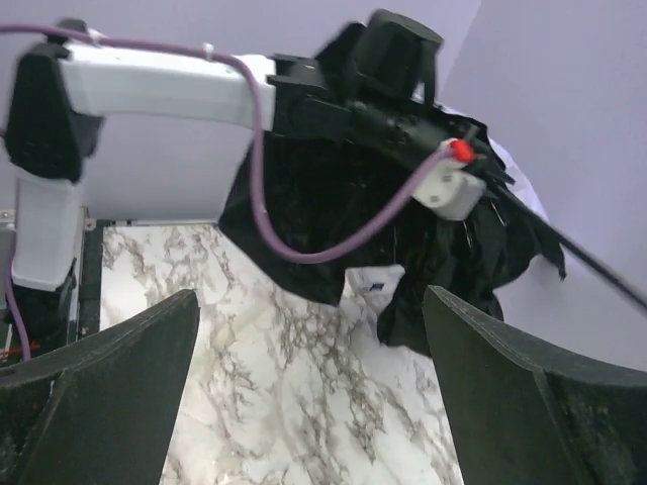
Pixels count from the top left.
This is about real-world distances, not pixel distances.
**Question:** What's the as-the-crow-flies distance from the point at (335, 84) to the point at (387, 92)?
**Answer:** 51 mm

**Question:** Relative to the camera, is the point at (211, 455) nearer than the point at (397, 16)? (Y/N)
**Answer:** N

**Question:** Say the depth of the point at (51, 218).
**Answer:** 443 mm

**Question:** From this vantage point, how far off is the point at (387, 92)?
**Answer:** 373 mm

